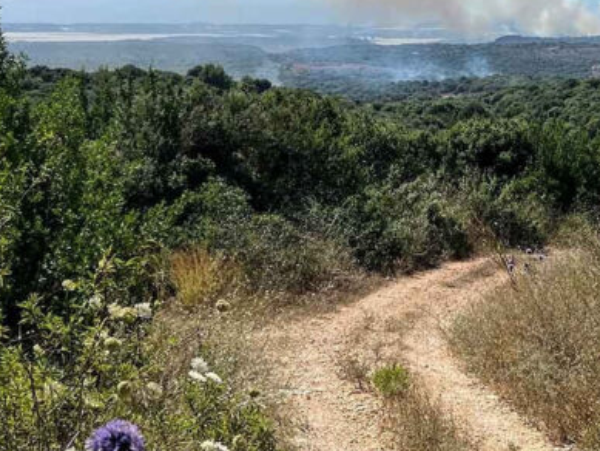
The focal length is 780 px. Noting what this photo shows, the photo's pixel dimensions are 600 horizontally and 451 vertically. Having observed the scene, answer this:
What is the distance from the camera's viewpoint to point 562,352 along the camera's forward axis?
617 cm

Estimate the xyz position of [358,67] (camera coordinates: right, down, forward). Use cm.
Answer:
(556, -1495, 7274)

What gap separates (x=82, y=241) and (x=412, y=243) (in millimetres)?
7637

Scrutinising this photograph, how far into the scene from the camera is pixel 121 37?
185ft

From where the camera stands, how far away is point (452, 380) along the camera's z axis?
6760 mm

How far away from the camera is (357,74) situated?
2658 inches

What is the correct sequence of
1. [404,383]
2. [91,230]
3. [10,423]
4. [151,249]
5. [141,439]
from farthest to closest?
1. [151,249]
2. [404,383]
3. [91,230]
4. [10,423]
5. [141,439]

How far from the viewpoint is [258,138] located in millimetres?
12574

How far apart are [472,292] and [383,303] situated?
1.40 meters

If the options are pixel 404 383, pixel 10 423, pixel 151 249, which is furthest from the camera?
pixel 151 249

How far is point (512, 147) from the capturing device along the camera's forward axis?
16677 mm

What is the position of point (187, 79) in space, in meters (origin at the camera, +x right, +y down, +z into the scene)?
(-3.23, -4.21, 22.45)

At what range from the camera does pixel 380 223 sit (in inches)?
465

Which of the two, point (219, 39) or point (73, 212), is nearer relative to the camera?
point (73, 212)

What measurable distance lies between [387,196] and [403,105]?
27969mm

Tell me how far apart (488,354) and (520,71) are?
70.0 metres

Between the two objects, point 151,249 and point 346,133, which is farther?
point 346,133

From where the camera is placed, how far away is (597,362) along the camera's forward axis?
18.7 feet

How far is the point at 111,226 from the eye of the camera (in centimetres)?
499

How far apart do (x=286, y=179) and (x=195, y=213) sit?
2.38 metres

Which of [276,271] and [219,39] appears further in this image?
[219,39]

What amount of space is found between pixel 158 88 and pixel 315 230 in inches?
141

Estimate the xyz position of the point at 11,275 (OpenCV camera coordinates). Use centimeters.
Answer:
(-168, 29, 464)
